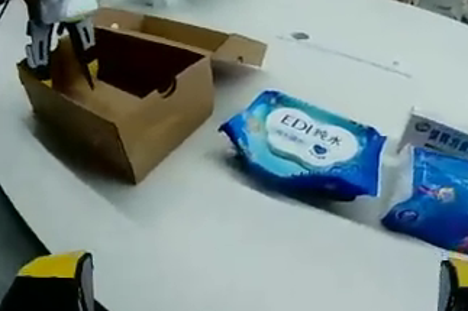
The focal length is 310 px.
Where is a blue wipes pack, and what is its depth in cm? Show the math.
Pixel: (299, 146)
Endpoints: (227, 120), (377, 178)
Apparent size = sqrt((377 - 227)^2 + (178 - 120)^2) = 161 px
Real size ≈ 17.2 cm
Distance from the camera = focal length * real size / apparent size = 310 * 17.2 / 161 = 33.1 cm
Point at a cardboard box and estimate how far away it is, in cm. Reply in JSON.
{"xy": [151, 99], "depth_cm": 29.8}
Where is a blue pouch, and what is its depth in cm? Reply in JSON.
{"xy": [449, 200], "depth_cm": 24.9}
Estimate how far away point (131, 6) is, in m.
0.824
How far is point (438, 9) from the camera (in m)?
2.571
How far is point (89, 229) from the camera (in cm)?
26.4
